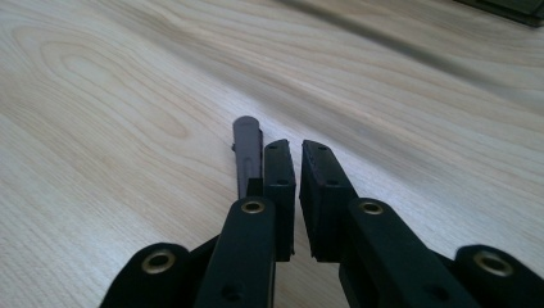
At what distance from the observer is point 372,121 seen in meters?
0.14

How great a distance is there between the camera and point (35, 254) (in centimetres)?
11.8

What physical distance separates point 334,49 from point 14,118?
0.18 m

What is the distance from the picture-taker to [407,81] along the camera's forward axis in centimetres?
14.7

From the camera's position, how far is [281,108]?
14.4 centimetres

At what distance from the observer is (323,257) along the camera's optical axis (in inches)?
3.16

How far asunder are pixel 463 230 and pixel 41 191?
0.19 meters

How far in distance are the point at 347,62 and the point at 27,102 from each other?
181 millimetres

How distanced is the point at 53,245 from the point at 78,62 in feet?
0.36

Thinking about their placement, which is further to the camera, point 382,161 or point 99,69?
point 99,69

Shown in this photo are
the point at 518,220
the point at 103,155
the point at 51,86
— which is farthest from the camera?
the point at 51,86

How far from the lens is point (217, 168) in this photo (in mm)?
131

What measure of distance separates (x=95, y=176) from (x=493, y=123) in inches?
7.59

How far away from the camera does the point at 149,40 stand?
0.564 ft

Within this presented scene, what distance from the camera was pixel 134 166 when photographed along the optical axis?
0.441 feet

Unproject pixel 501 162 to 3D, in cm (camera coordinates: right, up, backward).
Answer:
(10.3, -0.4, -12.5)

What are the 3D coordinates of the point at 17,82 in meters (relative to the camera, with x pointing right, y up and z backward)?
(-0.150, 0.042, -0.164)

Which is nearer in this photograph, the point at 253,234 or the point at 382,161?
the point at 253,234

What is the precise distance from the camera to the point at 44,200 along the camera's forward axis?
129 millimetres

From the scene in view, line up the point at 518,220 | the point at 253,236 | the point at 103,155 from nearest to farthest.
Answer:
the point at 253,236, the point at 518,220, the point at 103,155

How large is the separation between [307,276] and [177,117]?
9.9 centimetres

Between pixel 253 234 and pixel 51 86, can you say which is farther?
pixel 51 86

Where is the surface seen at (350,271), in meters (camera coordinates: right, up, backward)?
(0.020, -0.030, -0.071)
